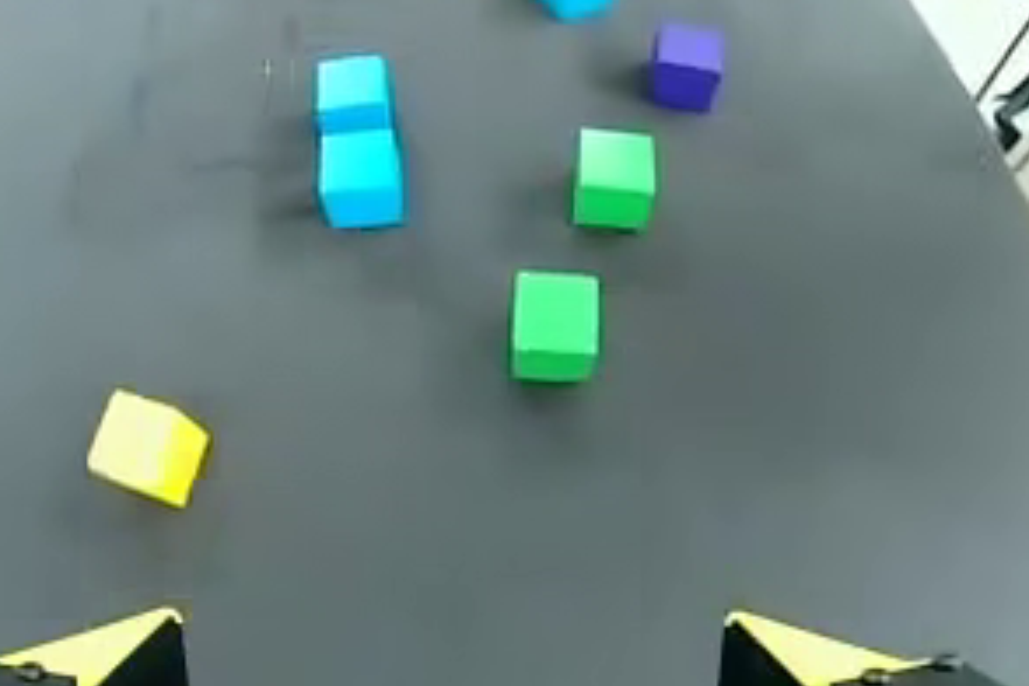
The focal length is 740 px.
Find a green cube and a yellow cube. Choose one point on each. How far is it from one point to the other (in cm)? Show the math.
Green cube: pixel (551, 306), depth: about 26.3 cm
Yellow cube: pixel (148, 446), depth: about 25.0 cm
Offset across the image: about 15.4 cm
Depth offset = 26.3 - 25.0 = 1.3 cm
Distance = sqrt(offset across the image^2 + depth offset^2) = sqrt(15.4^2 + 1.3^2) = 15.5 cm
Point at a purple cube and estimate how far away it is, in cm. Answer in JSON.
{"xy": [691, 50], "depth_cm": 30.8}
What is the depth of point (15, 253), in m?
0.323
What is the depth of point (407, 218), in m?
0.315
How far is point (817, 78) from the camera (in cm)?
33.8
